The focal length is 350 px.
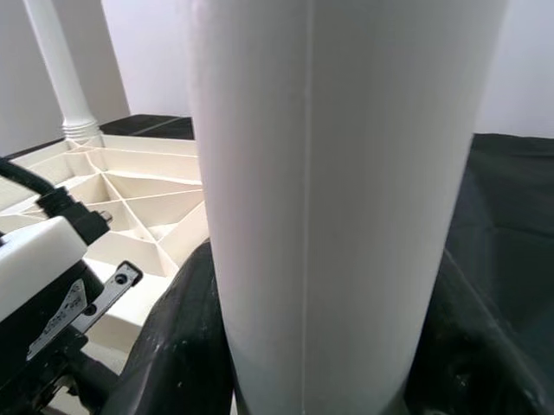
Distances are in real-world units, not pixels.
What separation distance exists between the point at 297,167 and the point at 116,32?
0.92 metres

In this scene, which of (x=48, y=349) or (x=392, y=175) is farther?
(x=48, y=349)

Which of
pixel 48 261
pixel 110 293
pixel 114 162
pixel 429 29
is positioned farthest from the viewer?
pixel 114 162

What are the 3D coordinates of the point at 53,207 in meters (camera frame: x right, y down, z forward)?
(-0.080, 0.002, 0.124)

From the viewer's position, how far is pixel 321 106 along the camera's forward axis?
47 mm

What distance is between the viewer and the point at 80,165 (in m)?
0.48

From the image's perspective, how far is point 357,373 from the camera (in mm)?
56

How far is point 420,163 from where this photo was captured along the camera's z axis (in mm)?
52

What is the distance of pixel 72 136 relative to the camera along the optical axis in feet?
1.60

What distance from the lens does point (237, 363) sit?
61 millimetres

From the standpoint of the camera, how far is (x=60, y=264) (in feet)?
0.35

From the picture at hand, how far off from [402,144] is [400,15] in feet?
0.05

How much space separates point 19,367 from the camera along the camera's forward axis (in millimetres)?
98

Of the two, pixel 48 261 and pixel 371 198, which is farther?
pixel 48 261

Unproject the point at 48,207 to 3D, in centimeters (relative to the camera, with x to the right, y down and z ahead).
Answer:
(-8.1, 0.2, 12.4)

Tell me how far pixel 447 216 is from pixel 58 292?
0.11 metres

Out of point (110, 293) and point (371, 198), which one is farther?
point (110, 293)

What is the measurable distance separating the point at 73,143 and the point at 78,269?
0.45m

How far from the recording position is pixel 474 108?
0.05m

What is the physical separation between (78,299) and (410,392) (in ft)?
0.33

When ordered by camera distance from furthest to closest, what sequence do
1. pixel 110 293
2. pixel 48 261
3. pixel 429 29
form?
pixel 110 293 → pixel 48 261 → pixel 429 29

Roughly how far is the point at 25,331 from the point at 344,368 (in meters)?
0.09

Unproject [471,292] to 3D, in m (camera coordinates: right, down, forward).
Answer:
(0.034, 0.016, 0.060)
